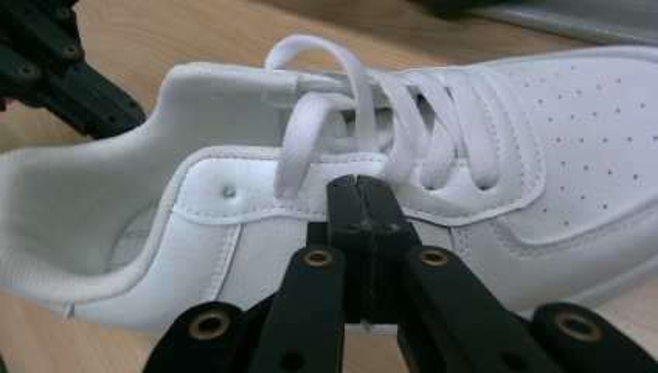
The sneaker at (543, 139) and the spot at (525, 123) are 0.009 metres apart.
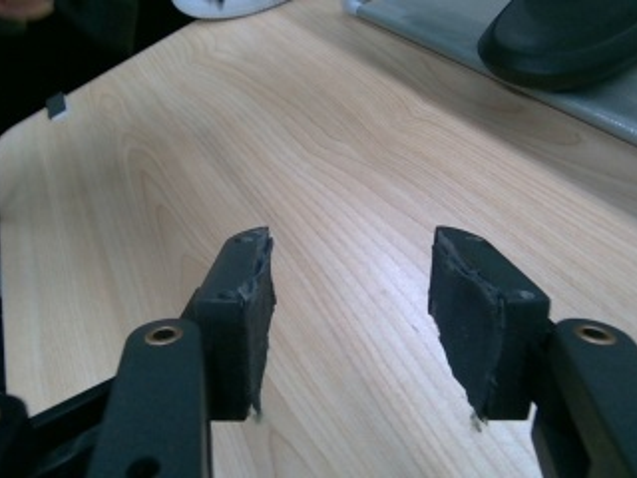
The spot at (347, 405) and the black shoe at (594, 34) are 0.234 metres apart.
